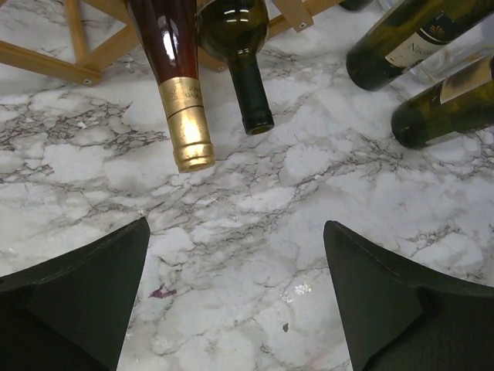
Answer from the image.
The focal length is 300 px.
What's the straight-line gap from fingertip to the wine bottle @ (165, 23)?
152 mm
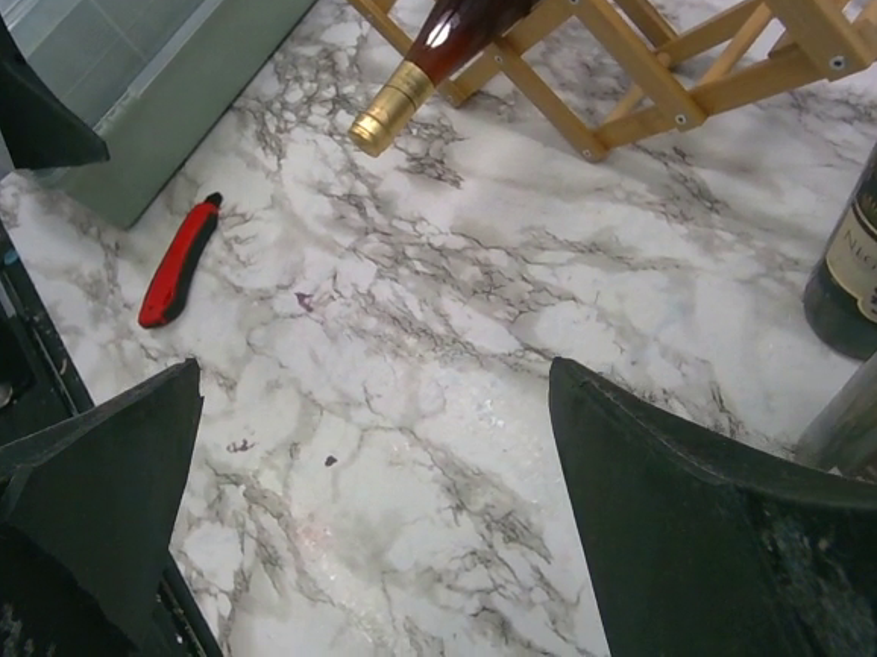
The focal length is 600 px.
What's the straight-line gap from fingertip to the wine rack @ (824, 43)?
288 mm
